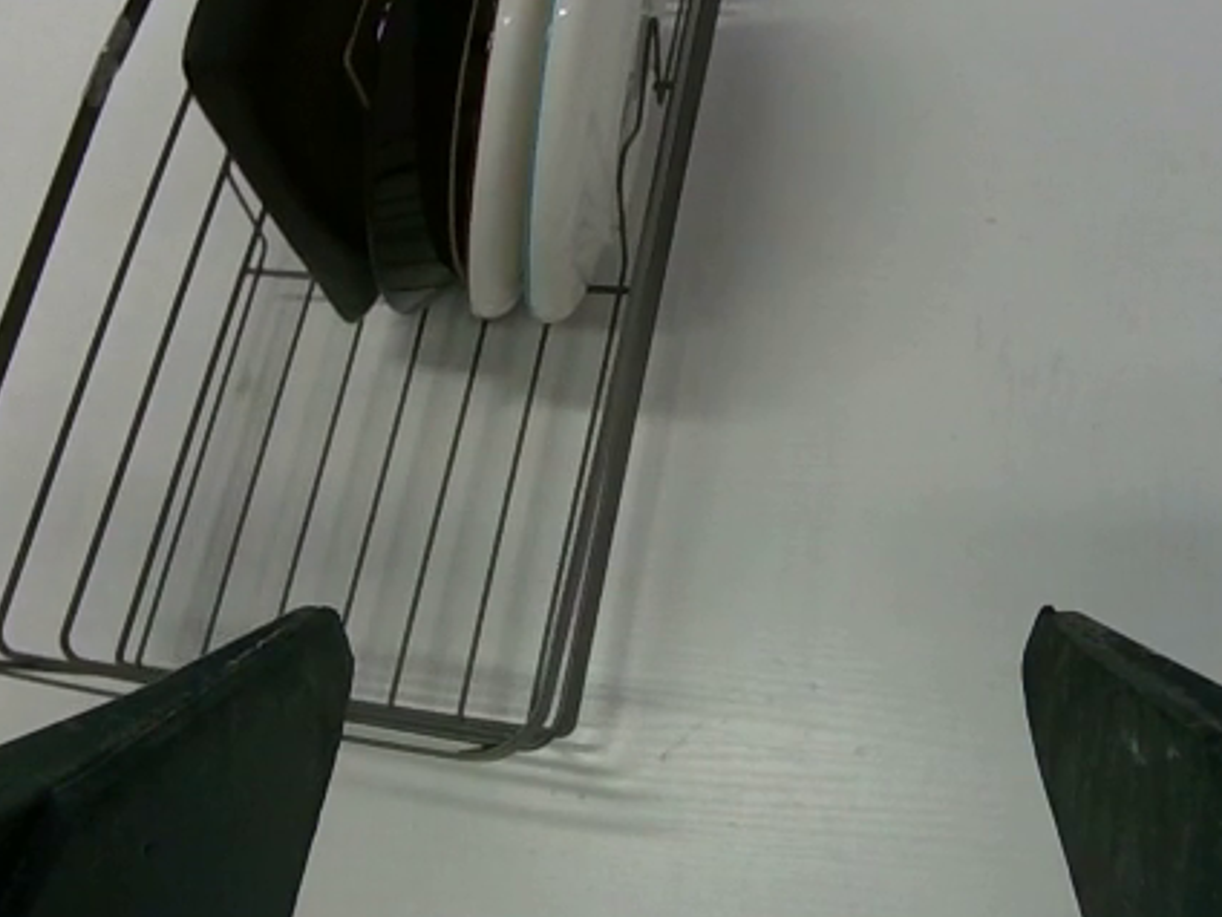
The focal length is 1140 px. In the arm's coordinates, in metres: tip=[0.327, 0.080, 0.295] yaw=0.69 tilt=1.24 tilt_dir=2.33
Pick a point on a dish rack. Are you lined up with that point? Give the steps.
Dish rack: at (191, 459)
Spot straight below the gripper: (849, 818)
Gap right in the picture ≈ -0.299 m
Gap up in the picture ≈ 0.167 m
Picture right, in the arm's axes = (cos(yaw), sin(yaw)) = (cos(0.69), sin(0.69)) = (0.771, 0.637)
Picture up, in the arm's axes = (-sin(yaw), cos(yaw)) = (-0.637, 0.771)
Move = gap right × picture right + gap up × picture up = -0.299 × (0.771, 0.637) + 0.167 × (-0.637, 0.771) = (-0.337, -0.062) m
New position = tip + move = (0.327, 0.080) + (-0.337, -0.062) = (-0.010, 0.018) m
Distance to move = √((-0.337)² + (-0.062)²) = 0.343 m
Lined up (within 0.02 m)? 0.343 ≥ 0.02, so no
